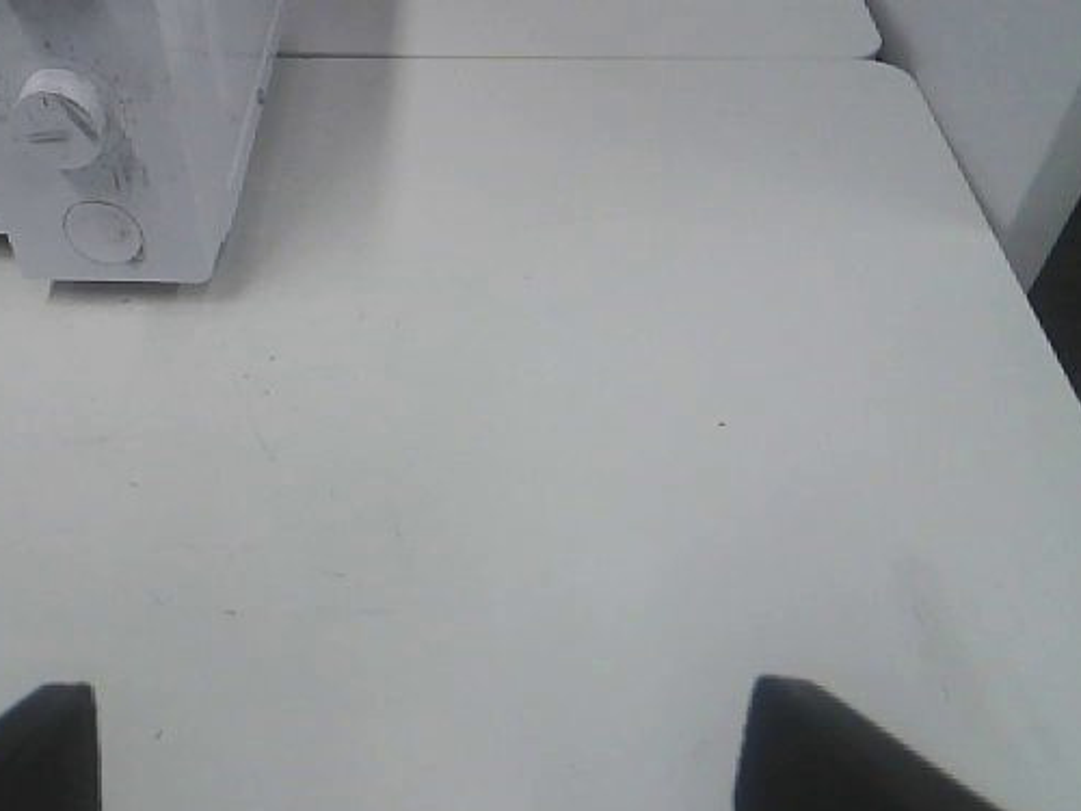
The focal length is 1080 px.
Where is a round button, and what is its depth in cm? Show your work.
Location: (104, 232)
Opposite edges: (65, 233), (141, 233)
Span in pixels = 141 − 65 = 76 px
Physical span ≈ 3.5 cm
Depth = focal length × physical span / span in pixels = 1080 × 3.5 / 76 = 49.7 cm
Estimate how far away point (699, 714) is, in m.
0.391
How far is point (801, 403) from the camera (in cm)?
49.3
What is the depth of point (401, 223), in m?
0.581
